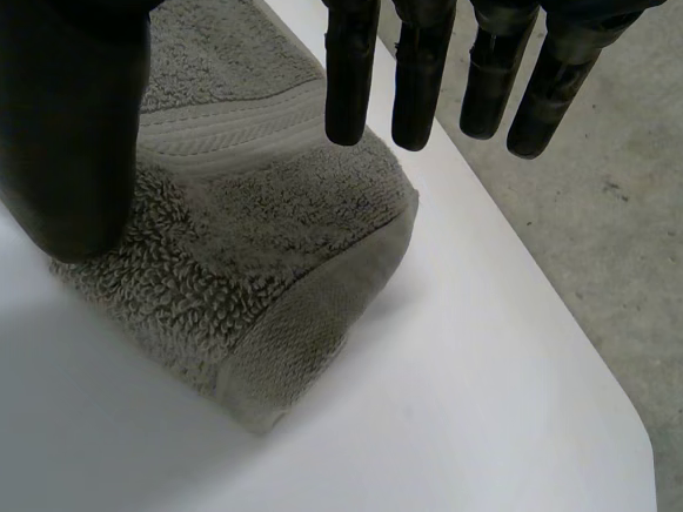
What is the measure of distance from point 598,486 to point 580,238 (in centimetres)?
27.0

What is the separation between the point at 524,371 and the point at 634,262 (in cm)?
24.4

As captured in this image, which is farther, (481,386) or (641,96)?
(641,96)

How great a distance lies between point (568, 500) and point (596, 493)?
51mm

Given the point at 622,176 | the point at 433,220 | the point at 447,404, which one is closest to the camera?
the point at 447,404

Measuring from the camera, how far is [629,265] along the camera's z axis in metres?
0.48

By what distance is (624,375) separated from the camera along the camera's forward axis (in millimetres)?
496

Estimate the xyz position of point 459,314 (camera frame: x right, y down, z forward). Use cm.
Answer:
(7.4, 3.7, 29.3)

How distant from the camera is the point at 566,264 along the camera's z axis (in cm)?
51.3

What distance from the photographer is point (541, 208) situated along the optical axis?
1.703 feet

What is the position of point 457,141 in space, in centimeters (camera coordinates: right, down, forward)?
(14.0, -13.8, 55.8)

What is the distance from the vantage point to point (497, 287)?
378mm

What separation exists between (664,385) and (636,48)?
0.34 metres

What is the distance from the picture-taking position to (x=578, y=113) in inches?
19.17

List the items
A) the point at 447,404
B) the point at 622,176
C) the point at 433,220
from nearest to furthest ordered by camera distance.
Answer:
the point at 447,404
the point at 433,220
the point at 622,176

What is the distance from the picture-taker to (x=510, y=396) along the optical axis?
0.946ft

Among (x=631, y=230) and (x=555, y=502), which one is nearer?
(x=555, y=502)

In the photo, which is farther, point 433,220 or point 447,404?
point 433,220

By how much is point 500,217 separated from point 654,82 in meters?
0.19

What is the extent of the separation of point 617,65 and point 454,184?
0.21 m

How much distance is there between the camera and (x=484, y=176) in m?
0.55

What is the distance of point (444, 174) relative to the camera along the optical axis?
45.0 centimetres

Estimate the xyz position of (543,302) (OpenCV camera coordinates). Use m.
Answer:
(0.201, 0.046, 0.458)
